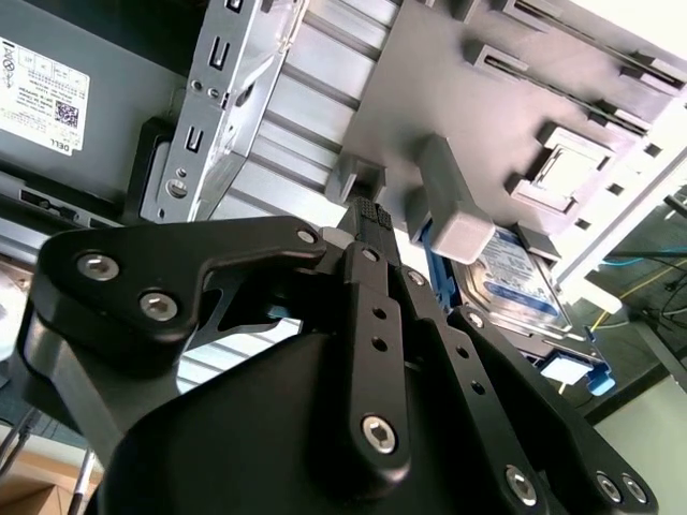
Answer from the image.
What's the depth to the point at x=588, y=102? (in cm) ~32.4 cm
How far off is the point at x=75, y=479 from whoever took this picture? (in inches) ~35.3 in
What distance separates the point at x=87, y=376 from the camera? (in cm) ~6.7 cm
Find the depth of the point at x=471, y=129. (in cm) ~34.0 cm
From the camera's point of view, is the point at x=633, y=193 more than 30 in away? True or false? false
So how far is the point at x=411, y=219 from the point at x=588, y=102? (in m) ~0.163 m
